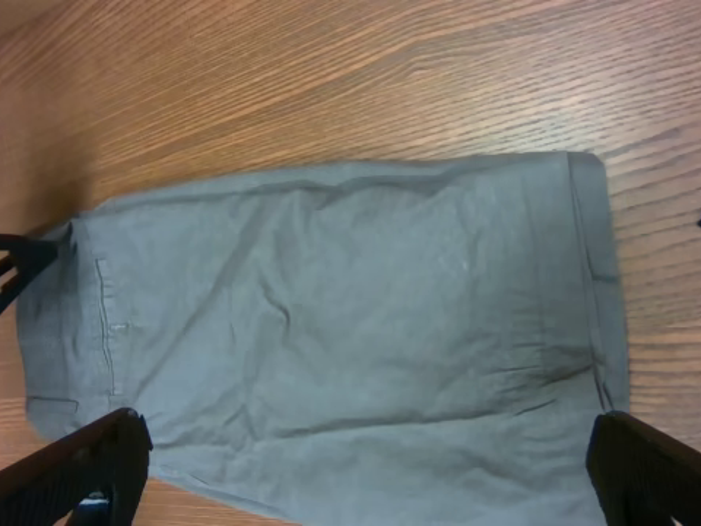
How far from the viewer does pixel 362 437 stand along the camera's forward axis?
355mm

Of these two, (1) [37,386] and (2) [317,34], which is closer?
(2) [317,34]

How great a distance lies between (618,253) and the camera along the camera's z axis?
0.969ft

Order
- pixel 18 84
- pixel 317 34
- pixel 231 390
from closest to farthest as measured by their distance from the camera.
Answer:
pixel 317 34, pixel 231 390, pixel 18 84

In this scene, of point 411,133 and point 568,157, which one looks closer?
point 568,157

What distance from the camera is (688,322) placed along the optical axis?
284mm

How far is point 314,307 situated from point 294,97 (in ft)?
0.545

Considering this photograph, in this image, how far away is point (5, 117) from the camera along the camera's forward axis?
507 mm

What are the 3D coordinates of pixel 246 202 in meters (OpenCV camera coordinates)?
(-0.082, -0.048, 0.379)

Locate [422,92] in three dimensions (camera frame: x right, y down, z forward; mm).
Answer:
(52, -121, 334)

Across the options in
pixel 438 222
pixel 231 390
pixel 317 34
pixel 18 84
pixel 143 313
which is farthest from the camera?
pixel 18 84

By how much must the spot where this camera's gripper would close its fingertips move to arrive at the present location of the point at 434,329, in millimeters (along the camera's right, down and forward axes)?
(56, 13, 239)

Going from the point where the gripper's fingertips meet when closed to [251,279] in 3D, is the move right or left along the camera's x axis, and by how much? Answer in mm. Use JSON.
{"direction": "left", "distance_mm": 82}

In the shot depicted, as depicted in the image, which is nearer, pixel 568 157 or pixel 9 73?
pixel 568 157

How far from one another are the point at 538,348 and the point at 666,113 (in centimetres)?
16.6

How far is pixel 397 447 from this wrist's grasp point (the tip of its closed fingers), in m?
0.271

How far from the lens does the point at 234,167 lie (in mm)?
402

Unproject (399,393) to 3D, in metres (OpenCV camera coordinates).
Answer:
(0.036, 0.095, 0.344)

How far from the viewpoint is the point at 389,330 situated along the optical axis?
0.346 m

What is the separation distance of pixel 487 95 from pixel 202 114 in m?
0.239

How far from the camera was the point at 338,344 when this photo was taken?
0.367 m

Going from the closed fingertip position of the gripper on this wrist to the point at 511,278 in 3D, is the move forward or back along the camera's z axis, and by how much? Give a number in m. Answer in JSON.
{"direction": "forward", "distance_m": 0.221}

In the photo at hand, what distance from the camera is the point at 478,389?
32.4 centimetres

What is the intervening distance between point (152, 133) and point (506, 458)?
15.52 inches

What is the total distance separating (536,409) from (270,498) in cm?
22.8

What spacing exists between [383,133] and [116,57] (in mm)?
273

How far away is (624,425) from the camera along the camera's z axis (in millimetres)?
82
